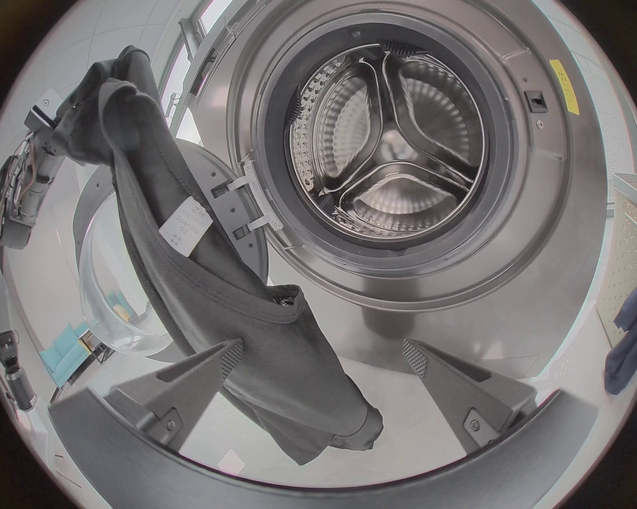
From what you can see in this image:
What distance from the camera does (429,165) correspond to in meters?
0.34

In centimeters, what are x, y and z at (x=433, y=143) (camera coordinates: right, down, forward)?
(26.5, -25.9, 31.3)

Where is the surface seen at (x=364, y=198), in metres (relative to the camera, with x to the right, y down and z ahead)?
(0.134, -0.165, 0.487)

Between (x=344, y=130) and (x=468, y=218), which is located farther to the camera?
(x=344, y=130)

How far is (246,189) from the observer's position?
0.28 m

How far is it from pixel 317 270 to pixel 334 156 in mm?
360

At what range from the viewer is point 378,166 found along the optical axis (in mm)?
409

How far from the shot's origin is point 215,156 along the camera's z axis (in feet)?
0.81

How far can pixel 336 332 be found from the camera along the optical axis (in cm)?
37.6

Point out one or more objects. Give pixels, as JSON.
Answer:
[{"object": "small white label", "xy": [185, 225]}, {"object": "garment", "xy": [285, 358]}]

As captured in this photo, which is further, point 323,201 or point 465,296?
point 323,201

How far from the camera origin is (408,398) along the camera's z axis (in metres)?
0.28

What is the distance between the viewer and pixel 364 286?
0.879 ft

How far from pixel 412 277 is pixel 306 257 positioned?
0.18 metres

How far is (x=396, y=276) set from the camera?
224mm

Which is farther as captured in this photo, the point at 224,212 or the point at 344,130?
the point at 344,130

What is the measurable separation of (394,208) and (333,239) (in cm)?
26.2

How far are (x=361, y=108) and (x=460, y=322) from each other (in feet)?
1.68
